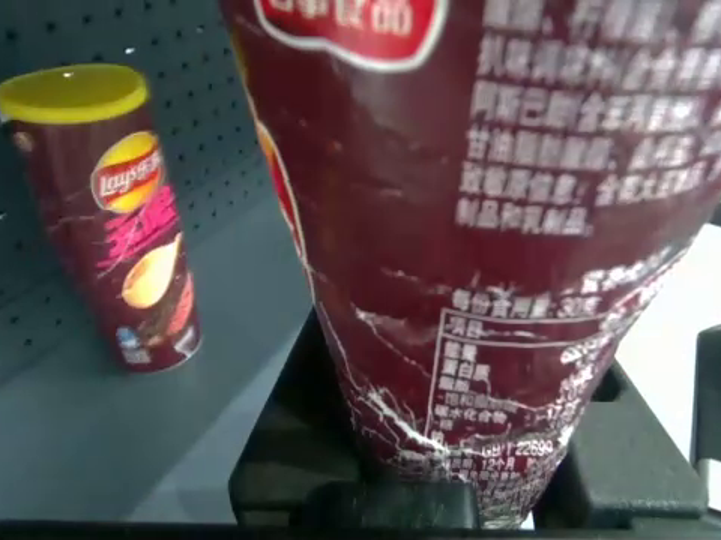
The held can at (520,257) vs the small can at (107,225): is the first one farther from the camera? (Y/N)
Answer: N
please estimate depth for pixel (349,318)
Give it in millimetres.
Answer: Looks like 57mm.
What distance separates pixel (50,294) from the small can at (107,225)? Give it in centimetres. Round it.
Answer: Estimated: 12cm.
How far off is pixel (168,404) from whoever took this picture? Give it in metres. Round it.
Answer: Estimated at 0.36m.
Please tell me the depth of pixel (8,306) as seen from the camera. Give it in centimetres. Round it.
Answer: Estimated at 35cm.
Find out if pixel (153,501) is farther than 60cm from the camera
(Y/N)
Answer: N
